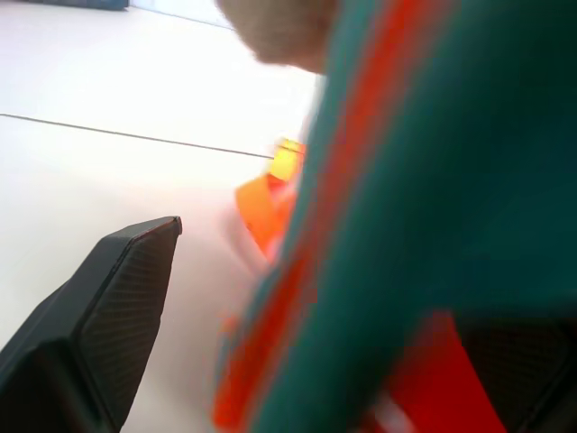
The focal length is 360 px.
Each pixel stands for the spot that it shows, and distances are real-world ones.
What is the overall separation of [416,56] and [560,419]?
0.069 m

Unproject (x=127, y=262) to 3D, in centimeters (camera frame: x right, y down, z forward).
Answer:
(-3.0, 0.9, 6.9)

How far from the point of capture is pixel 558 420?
0.061m

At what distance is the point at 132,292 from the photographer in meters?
0.070

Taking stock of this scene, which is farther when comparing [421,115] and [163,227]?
[163,227]

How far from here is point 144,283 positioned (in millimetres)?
76

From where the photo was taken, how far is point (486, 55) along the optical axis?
65 mm

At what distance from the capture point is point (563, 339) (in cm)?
5.8

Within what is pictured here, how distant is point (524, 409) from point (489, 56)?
0.066 metres

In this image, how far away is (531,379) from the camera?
0.065 m

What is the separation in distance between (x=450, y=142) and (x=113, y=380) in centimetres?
7.2

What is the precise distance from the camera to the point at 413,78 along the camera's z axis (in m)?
0.061

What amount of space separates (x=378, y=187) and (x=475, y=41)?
3.3 centimetres

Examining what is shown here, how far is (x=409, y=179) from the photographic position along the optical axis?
0.062 meters

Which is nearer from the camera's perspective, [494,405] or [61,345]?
[61,345]

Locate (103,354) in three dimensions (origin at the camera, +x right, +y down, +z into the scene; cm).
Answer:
(-3.1, 2.4, 6.0)

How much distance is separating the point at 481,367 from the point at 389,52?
7.1 cm

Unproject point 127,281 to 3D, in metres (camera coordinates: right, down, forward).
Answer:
(-0.030, 0.013, 0.068)

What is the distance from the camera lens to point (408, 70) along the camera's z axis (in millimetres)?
63

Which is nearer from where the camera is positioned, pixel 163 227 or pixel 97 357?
pixel 97 357
